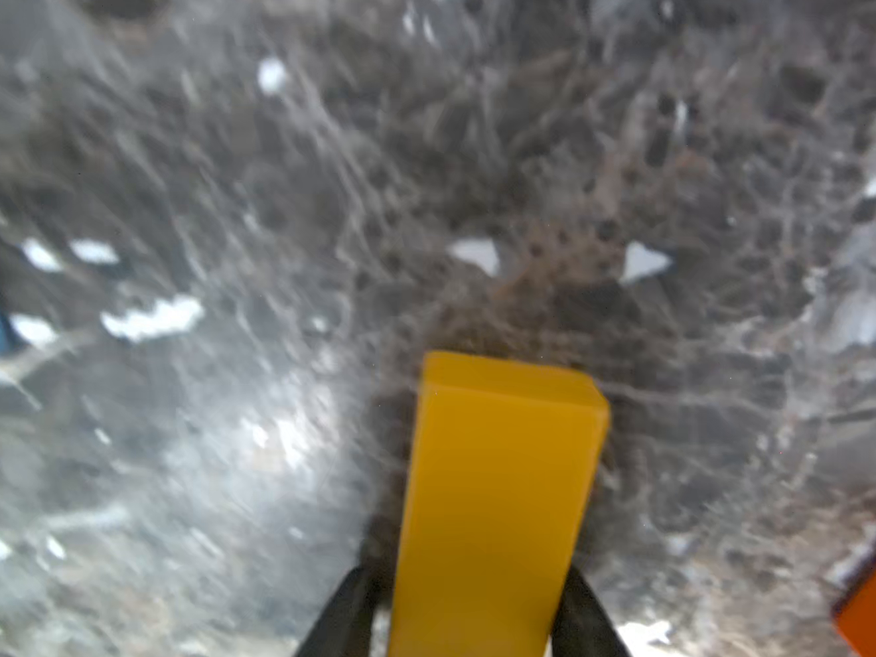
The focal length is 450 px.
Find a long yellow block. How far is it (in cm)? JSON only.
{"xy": [502, 577], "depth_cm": 7.5}
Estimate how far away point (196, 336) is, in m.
0.08
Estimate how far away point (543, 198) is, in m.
0.07
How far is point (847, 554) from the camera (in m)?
0.09
